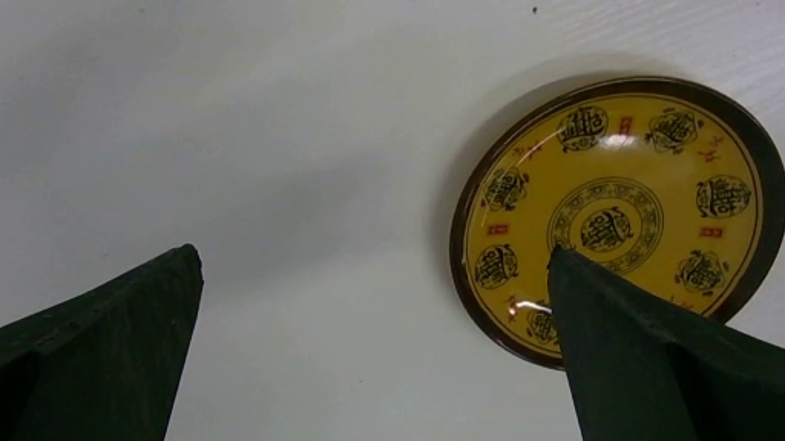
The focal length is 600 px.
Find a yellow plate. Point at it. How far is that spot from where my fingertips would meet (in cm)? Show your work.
Where the fingertips would meet: pixel (372, 262), depth ≈ 14.9 cm
Yellow plate: pixel (650, 175), depth ≈ 27.1 cm
Forward = object depth − fingertip depth = 27.1 − 14.9 = 12.2 cm
Right of the fingertips ≈ 12.0 cm
Down from the fingertips ≈ -2.4 cm
Straight-line distance = √(forward² + right² + down²) = √(12.2² + 12.0² + (-2.4)²) = 17.3 cm
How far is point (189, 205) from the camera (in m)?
0.276
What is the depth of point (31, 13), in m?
0.239
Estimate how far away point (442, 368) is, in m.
0.318
